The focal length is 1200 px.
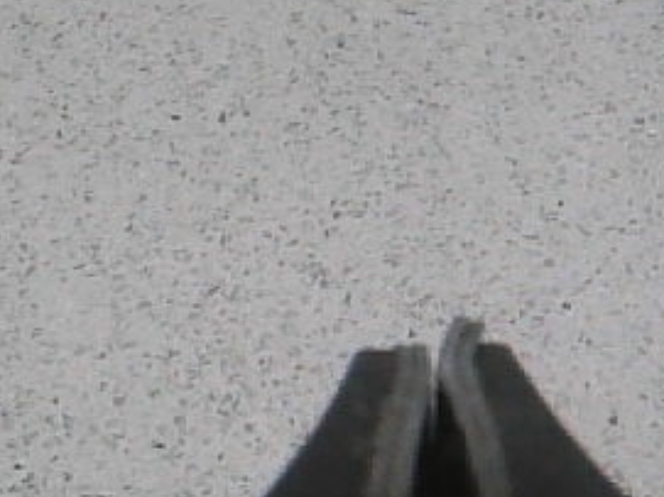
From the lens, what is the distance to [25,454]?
30.8 centimetres

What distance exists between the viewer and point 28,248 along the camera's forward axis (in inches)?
13.38

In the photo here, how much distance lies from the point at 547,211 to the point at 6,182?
0.507 feet

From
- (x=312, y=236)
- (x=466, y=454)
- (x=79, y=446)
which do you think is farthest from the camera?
(x=312, y=236)

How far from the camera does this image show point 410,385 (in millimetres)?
114

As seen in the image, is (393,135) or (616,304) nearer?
(616,304)

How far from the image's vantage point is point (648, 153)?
338mm

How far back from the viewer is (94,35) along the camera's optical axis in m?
0.380

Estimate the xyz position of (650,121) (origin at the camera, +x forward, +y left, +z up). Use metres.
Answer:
(0.344, -0.093, 0.037)

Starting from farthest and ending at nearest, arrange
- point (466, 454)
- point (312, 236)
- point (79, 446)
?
point (312, 236) > point (79, 446) > point (466, 454)

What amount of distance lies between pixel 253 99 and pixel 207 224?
0.149 feet

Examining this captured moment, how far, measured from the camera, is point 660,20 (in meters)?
0.364

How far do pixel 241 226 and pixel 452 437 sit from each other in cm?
23.3

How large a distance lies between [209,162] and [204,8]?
0.201 feet

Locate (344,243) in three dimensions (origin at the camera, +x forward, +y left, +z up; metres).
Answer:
(0.331, -0.003, 0.001)

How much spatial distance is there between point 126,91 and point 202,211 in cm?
5.2

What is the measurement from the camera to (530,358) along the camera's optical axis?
30.8 centimetres

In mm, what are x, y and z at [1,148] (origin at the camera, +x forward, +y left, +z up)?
(360, 96, 30)

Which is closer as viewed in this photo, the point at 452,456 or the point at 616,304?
the point at 452,456

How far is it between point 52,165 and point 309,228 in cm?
7.9

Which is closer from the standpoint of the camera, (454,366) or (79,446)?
(454,366)

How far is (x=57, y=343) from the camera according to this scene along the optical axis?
323 mm

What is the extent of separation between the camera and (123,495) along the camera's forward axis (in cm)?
29.9
